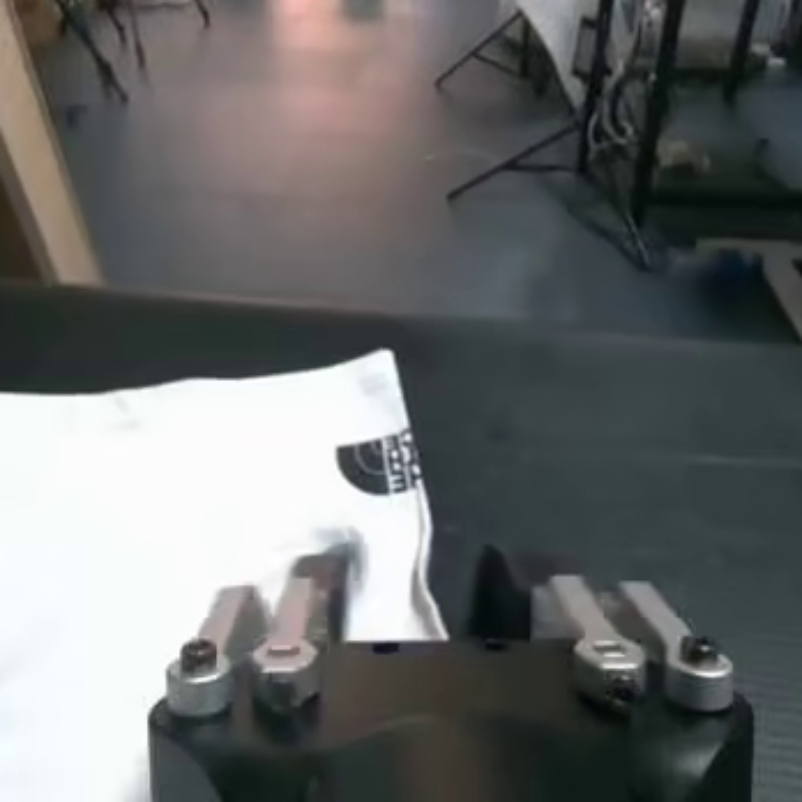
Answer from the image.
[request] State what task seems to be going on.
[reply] The gripper seems to be handling a piece of white fabric, possibly to fold or straighten it.
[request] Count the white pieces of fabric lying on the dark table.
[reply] There is one white piece of fabric on the table.
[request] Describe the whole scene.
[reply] A black gripper with silver metal linkages is held over a dark tabletop, where white fabric with a dark printed logo lies on the left. Beyond the table is a grey floor with black stands and a dark frame with cables on the right, and a light wooden edge on the left.
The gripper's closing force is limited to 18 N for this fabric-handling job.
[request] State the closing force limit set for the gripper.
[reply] The closing force limit is 18 N.
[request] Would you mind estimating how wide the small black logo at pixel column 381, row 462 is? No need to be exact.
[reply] 1 in
